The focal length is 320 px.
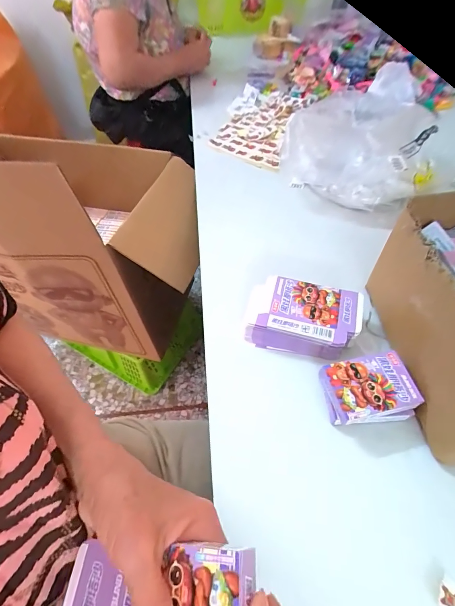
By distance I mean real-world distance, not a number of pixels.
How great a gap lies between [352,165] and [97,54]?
80.1 centimetres

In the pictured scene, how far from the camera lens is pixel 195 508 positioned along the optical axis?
213 millimetres

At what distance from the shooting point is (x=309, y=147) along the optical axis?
585mm

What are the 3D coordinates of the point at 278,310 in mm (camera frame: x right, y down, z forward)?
(69, 11, 433)

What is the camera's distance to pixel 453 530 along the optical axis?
0.308m

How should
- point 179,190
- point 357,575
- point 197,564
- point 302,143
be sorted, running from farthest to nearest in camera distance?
point 179,190 > point 302,143 > point 357,575 > point 197,564

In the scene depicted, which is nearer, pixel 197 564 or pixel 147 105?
pixel 197 564

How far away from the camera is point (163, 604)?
0.171 meters

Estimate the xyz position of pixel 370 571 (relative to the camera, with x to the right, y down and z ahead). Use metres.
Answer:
(0.137, 0.257, 0.307)

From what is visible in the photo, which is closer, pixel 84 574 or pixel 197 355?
pixel 84 574

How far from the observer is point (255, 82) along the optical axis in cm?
98.6

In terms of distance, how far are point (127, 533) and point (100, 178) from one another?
0.928 m

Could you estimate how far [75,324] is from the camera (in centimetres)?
85.7

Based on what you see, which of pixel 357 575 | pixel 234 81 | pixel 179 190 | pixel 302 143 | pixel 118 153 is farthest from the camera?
pixel 234 81

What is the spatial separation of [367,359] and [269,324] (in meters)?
0.125

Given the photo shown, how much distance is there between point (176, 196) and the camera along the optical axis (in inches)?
27.03

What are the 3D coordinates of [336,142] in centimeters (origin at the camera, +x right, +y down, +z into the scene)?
(19.5, -28.6, 57.2)

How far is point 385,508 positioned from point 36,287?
73.9 cm

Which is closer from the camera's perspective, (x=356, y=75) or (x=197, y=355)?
(x=356, y=75)

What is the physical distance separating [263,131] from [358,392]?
67.5 centimetres

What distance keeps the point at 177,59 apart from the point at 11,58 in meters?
0.645

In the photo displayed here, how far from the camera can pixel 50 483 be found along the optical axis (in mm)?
202

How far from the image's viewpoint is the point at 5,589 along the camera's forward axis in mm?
184
